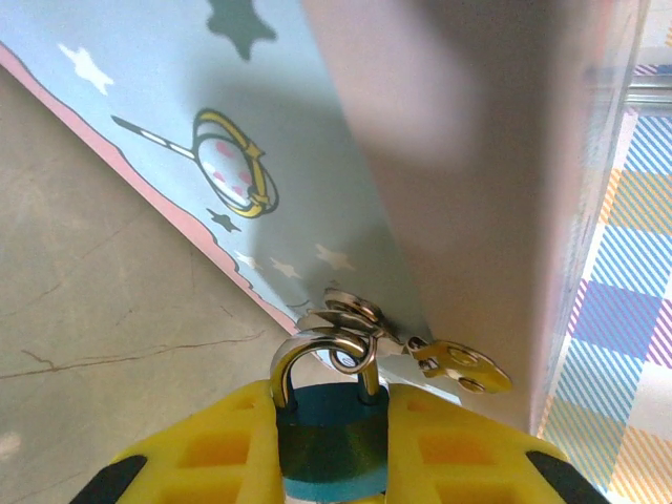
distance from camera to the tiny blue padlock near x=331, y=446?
7.7 centimetres
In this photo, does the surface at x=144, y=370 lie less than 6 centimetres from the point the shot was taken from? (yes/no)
no
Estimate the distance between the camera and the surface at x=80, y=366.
8.6 centimetres
